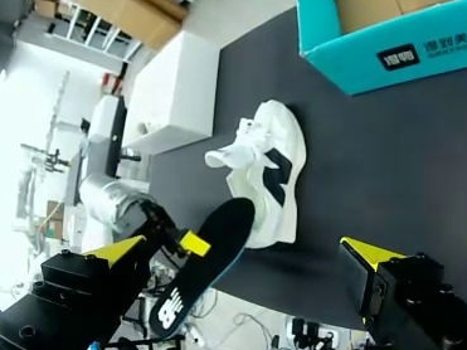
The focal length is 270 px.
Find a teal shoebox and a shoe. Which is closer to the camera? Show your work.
Teal shoebox: at (421, 18), depth ≈ 23.4 cm
Shoe: at (266, 156), depth ≈ 47.1 cm
Compare the depths: 23.4 < 47.1
Answer: teal shoebox
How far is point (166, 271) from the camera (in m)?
1.98
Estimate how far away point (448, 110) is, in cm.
31.6
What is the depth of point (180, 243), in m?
0.38
